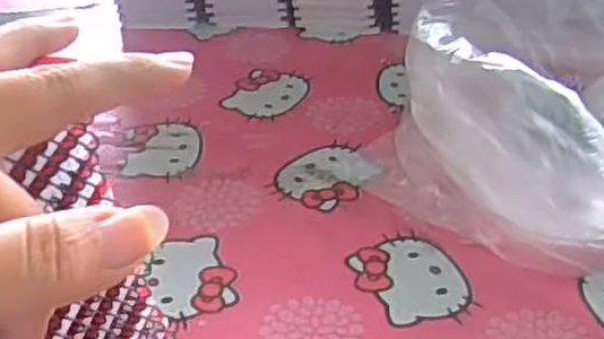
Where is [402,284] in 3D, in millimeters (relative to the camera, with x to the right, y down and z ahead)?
(71, 81, 539)

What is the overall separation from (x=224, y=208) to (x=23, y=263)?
0.451 metres

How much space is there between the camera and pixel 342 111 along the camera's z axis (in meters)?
0.715

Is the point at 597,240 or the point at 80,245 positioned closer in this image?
the point at 80,245

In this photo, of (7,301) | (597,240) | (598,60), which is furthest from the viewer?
(598,60)

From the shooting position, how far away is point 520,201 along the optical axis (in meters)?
0.539

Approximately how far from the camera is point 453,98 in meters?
0.560

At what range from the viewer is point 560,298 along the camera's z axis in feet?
1.711

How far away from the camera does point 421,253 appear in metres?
0.562

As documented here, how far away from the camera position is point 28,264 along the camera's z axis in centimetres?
16.1

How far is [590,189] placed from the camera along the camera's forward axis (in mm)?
527

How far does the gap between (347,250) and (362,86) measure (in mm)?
227

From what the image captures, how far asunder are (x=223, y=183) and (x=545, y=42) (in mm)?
316

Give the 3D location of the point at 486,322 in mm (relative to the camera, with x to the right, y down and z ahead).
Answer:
(124, 102, 509)

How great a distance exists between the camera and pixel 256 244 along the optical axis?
1.892ft

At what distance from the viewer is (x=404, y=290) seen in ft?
1.750

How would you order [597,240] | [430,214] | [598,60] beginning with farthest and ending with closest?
1. [598,60]
2. [430,214]
3. [597,240]

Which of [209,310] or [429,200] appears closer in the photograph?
[209,310]

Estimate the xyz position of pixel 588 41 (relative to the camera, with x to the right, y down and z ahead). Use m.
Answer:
(0.257, -0.115, 0.667)

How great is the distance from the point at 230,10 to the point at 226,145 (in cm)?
22.7

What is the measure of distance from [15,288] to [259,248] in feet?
1.367

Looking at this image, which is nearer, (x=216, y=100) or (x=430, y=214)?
(x=430, y=214)

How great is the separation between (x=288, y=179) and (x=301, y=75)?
17.0 centimetres
